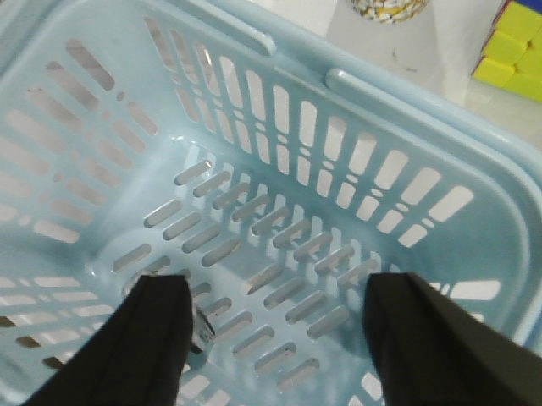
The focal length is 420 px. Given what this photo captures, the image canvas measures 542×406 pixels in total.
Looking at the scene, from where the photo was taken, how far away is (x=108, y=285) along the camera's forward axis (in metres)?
0.363

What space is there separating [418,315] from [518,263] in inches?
5.03

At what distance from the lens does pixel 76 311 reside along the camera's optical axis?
295 mm

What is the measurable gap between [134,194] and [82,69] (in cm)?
13.8

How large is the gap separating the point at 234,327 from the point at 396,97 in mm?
233

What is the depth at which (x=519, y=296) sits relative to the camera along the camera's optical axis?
0.183m

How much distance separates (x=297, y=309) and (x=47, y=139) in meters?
0.227

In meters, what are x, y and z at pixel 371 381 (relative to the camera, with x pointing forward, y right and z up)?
(0.301, 0.074, -0.135)

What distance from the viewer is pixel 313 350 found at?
339mm

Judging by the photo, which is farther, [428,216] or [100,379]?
[428,216]

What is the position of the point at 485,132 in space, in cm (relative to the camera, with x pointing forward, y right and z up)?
(18.9, 9.8, 2.7)

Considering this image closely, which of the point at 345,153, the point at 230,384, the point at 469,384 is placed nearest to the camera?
the point at 469,384

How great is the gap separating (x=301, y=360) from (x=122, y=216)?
19.9 centimetres

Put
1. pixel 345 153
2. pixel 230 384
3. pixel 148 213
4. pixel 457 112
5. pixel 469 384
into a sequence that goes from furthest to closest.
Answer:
pixel 148 213
pixel 230 384
pixel 345 153
pixel 457 112
pixel 469 384

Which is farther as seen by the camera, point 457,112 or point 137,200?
point 137,200

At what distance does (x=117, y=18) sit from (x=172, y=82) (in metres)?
0.069

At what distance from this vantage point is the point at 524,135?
0.379 m

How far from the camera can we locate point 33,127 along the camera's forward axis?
0.263 metres

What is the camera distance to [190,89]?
0.315 meters

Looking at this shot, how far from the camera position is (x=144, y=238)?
373 millimetres

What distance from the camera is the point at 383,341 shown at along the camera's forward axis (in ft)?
0.319

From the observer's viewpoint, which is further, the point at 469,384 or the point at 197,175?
the point at 197,175

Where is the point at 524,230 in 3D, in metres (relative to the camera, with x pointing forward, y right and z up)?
(0.194, 0.118, -0.017)
